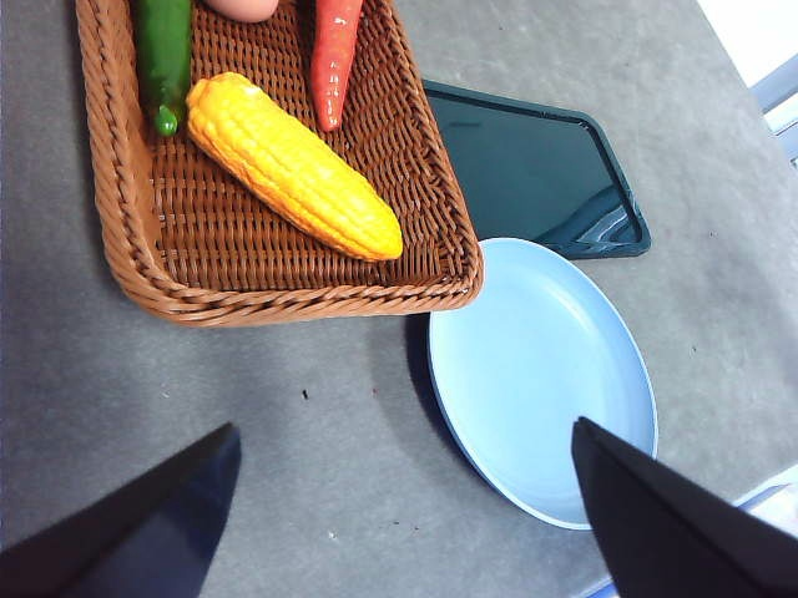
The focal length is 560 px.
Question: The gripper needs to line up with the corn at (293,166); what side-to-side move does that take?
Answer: 62 millimeters to the left

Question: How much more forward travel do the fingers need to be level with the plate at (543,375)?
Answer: 262 millimeters

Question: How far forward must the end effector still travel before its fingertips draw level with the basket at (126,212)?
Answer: 125 millimeters

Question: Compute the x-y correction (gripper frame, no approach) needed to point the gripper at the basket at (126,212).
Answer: 116 millimeters to the left; 23 millimeters up

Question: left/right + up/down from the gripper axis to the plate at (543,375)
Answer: 97 millimeters to the right; 125 millimeters down

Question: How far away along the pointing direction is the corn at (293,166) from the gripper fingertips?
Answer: 203 millimeters

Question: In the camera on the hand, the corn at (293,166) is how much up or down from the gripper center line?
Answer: 32 millimeters up

